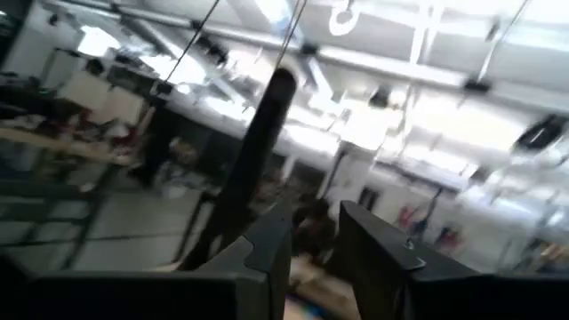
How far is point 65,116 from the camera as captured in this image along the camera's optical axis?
1926 millimetres

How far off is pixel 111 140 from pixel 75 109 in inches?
13.62

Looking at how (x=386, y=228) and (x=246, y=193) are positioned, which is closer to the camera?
(x=386, y=228)

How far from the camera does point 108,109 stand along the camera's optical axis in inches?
80.39

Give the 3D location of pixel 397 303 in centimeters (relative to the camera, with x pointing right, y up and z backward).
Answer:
(2.4, -3.0, -6.1)

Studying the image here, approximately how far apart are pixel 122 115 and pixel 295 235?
168.0 cm

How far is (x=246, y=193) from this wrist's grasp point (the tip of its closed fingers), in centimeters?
113.6

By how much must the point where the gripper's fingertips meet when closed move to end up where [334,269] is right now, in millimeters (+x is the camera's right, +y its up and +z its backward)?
(370, -830, -2147)

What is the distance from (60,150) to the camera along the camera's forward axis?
190.3 centimetres

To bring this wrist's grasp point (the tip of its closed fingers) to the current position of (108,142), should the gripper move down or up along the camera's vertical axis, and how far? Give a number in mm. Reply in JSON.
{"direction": "up", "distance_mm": 165}

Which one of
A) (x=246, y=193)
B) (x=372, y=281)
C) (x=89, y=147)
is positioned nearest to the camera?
(x=372, y=281)

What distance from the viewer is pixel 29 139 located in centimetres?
172.8

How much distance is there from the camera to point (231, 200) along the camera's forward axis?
1222mm

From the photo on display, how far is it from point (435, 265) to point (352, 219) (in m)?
0.03

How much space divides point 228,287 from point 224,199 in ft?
4.01

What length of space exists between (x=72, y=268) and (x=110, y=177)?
0.73 metres

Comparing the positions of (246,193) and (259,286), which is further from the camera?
(246,193)

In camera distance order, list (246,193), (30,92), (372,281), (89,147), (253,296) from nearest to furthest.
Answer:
1. (253,296)
2. (372,281)
3. (246,193)
4. (30,92)
5. (89,147)

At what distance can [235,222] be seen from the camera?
1.22 meters

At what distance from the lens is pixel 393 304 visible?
6.3 centimetres

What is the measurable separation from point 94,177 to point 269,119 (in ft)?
5.86

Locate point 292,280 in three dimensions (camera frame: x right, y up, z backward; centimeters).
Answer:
(4.4, -76.1, -184.3)

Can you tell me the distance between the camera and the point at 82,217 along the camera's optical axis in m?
2.31

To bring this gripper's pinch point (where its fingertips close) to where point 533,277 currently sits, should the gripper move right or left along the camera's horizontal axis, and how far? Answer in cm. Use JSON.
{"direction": "right", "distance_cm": 1.9}

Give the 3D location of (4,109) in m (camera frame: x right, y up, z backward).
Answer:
(-1.602, 0.295, -1.628)

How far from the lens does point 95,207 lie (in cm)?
228.8

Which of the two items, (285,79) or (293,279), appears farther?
(293,279)
